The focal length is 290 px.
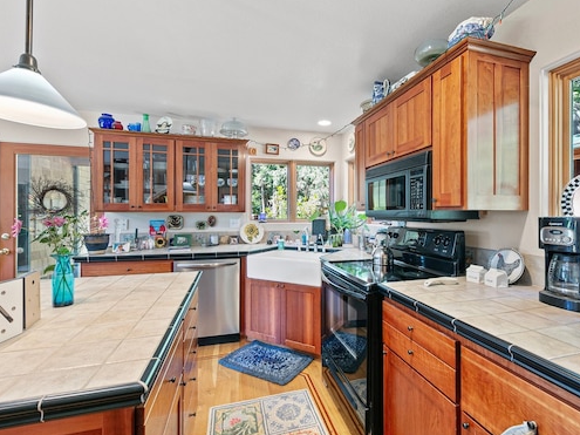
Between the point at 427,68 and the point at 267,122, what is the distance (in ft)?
7.32

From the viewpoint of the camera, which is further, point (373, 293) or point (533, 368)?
point (373, 293)

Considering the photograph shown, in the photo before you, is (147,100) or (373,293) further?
(147,100)

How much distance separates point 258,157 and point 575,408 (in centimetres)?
350

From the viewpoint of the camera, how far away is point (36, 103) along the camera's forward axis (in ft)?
3.40

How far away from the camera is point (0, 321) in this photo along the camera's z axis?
3.04ft

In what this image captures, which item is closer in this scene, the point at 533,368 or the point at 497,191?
the point at 533,368

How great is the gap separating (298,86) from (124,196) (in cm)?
213

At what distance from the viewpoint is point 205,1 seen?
159 cm

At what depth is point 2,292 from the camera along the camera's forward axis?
3.11 feet

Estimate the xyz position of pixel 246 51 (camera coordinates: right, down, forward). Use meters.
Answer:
(-0.29, -1.15, 2.05)

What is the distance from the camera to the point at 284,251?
326 centimetres

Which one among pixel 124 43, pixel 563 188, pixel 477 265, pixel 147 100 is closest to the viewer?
pixel 563 188

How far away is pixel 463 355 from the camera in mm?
1011

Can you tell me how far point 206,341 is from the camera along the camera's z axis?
9.88 ft

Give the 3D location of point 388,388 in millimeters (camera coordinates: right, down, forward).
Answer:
(512, 877, 1479)

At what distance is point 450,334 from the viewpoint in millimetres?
1069

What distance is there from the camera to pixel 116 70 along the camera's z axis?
2.41 meters

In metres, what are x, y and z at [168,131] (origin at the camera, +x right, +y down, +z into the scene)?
(-1.29, -0.92, 3.28)

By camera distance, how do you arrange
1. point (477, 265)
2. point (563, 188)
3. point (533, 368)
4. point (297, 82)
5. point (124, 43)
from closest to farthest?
point (533, 368) < point (563, 188) < point (477, 265) < point (124, 43) < point (297, 82)

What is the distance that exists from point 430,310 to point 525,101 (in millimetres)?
1251

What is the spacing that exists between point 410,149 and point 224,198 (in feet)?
7.48

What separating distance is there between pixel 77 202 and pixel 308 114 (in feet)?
8.83
